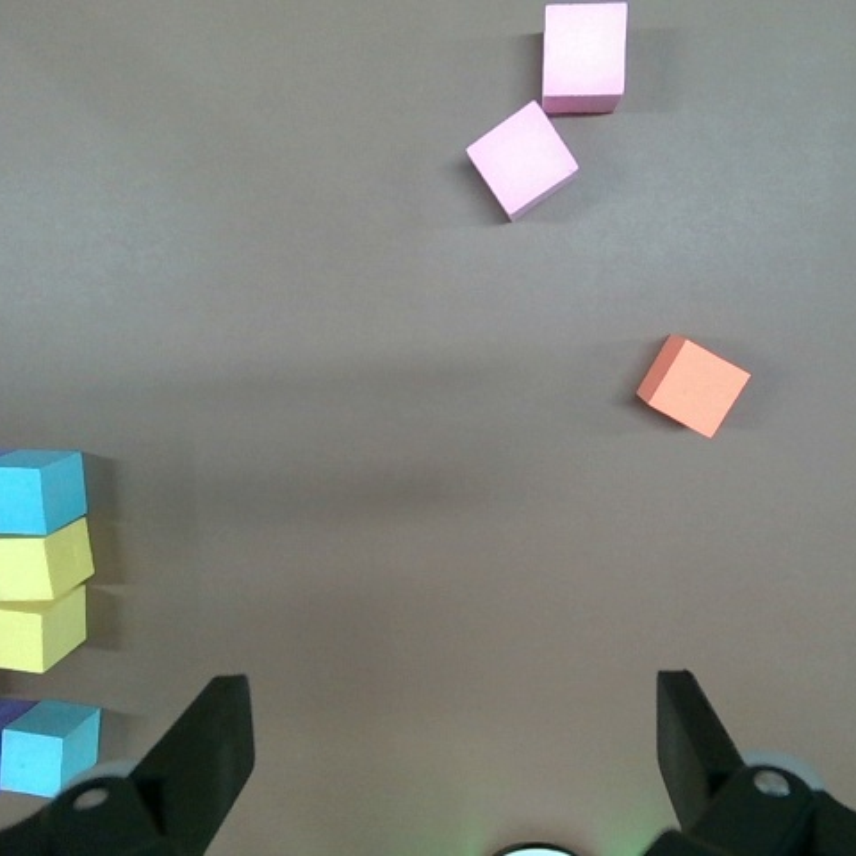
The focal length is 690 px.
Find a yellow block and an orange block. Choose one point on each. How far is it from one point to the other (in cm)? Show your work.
Yellow block: at (24, 569), depth ≈ 60.7 cm
Orange block: at (689, 384), depth ≈ 54.0 cm
Gap in the image plane ≈ 59.3 cm
Depth gap = 60.7 − 54.0 = 6.7 cm
Straight-line distance = √(gap in the image plane² + depth gap²) = √(59.3² + 6.7²) = 59.7 cm
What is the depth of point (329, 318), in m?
0.61
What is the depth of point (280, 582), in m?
0.66
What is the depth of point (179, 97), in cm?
57.4
